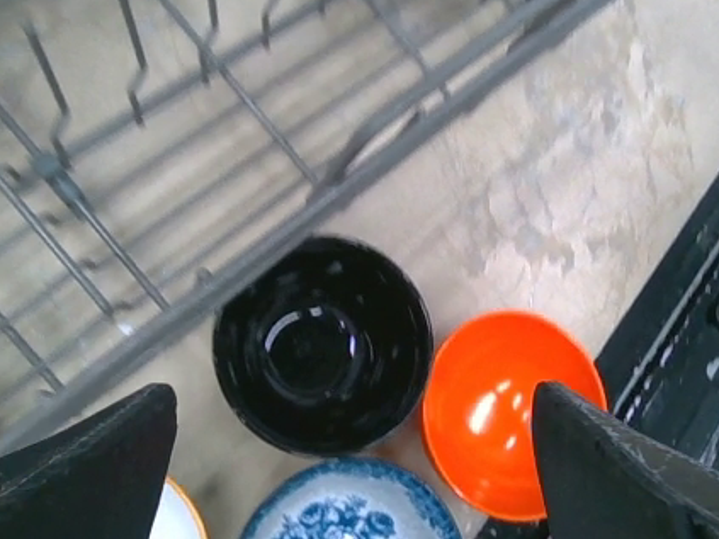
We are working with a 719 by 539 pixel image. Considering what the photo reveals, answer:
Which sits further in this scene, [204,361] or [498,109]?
[498,109]

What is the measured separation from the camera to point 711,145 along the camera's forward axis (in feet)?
1.71

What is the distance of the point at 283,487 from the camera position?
30.7 centimetres

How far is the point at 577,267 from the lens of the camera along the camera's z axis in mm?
454

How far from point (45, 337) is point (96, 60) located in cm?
16.4

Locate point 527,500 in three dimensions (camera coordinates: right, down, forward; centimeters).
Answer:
(9.1, 12.5, 35.0)

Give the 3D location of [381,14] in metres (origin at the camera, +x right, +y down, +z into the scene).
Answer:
(0.015, -0.173, 0.452)

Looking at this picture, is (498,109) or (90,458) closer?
(90,458)

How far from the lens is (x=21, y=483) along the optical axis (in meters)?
0.09

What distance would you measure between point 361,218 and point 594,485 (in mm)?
323

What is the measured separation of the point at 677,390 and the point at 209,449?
1.037ft

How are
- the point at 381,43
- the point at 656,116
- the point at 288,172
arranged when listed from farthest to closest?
1. the point at 656,116
2. the point at 381,43
3. the point at 288,172

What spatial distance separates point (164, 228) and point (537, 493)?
255 millimetres

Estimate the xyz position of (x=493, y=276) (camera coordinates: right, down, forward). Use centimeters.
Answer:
(8.9, 0.5, 43.4)

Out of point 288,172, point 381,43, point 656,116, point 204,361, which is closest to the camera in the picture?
point 204,361

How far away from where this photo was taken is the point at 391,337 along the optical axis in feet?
1.17

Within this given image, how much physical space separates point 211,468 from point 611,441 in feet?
0.95

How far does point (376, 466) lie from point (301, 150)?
0.20 metres

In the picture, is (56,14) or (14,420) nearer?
(14,420)

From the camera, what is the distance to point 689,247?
0.49 m

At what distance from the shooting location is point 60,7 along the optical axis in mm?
395

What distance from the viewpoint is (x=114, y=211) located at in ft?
1.23

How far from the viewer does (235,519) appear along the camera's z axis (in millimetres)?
351
